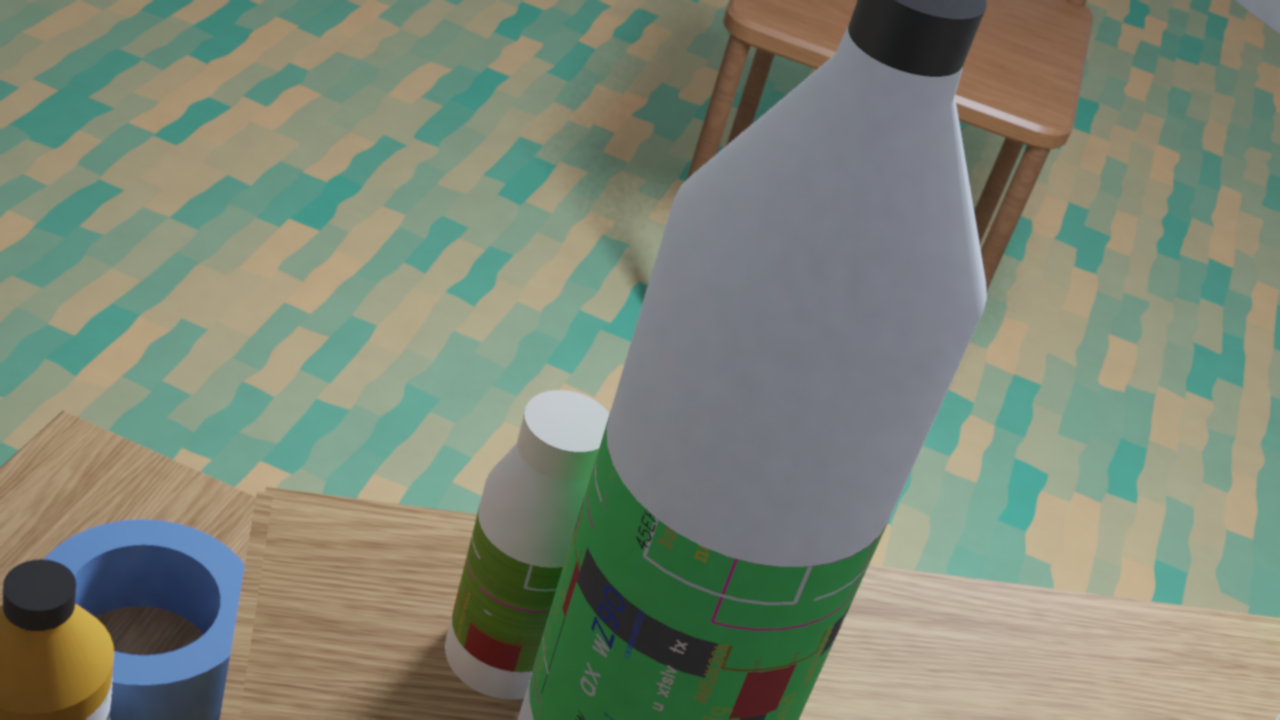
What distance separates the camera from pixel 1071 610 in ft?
2.402

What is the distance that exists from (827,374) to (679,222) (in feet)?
0.187

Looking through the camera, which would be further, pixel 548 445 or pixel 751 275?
pixel 548 445

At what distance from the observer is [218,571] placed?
91.5cm

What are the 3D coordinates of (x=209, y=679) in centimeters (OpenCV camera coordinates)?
(-21.5, 16.0, 87.0)

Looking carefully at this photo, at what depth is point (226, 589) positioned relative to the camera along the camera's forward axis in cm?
90.7

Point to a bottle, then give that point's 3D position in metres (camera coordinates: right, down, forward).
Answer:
(522, 543), at (-0.039, 0.061, 0.576)

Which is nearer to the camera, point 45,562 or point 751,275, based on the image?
point 751,275

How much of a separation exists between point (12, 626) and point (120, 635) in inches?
7.16

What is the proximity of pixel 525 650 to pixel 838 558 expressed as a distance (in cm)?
16.0

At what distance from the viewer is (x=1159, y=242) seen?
2.849 m

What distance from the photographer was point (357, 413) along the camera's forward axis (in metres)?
2.066

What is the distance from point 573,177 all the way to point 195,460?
0.844 meters

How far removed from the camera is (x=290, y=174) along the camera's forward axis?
241.4cm

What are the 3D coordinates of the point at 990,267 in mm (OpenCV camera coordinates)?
(437, -115, 2167)

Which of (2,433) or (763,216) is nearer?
(763,216)

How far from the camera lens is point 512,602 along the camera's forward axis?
593 mm

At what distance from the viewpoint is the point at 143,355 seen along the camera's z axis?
205.6cm
